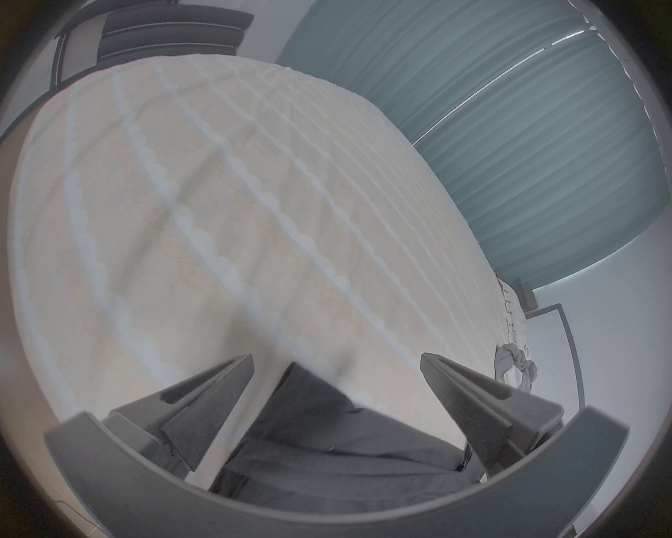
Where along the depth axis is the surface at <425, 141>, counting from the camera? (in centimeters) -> approx. 111 centimeters
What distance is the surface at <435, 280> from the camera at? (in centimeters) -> approx. 33 centimeters
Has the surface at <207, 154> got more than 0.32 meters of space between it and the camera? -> no
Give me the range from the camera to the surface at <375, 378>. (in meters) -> approx. 0.17 meters
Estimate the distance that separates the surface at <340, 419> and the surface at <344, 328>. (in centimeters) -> approx. 8 centimeters
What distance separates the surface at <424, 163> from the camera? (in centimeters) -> approx. 85 centimeters
